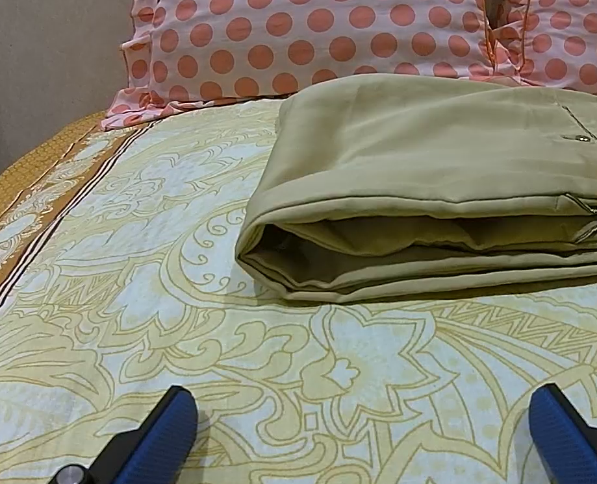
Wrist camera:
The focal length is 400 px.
Query: Estimate depth: the surface at (198, 124).
Result: 37.2 cm
Query: Is it the surface at (450, 351) or the surface at (290, 150) that's closer to the camera?
Result: the surface at (450, 351)
Query: camera to the surface at (402, 442) distance pls
Result: 10.2 cm
Query: Measure how far the surface at (47, 323) and the surface at (340, 469) are from each other.
Result: 15.0 cm
Query: From the camera, how far is the surface at (546, 459)?
Result: 8.1 cm
Query: Okay, the surface at (47, 323) versus the surface at (340, 469): which one's closer to the camera?
Result: the surface at (340, 469)
